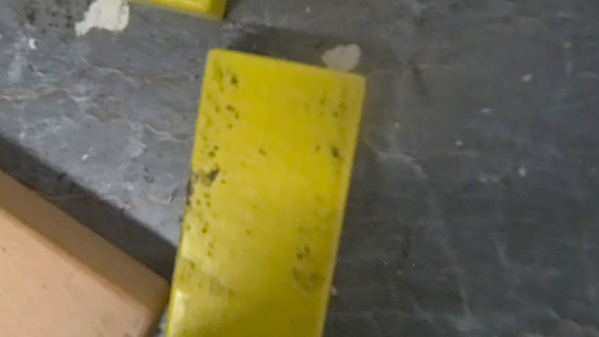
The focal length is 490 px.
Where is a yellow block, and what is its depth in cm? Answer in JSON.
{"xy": [278, 112], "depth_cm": 8.5}
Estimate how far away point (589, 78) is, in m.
0.092
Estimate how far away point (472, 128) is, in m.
0.096
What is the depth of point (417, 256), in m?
0.099
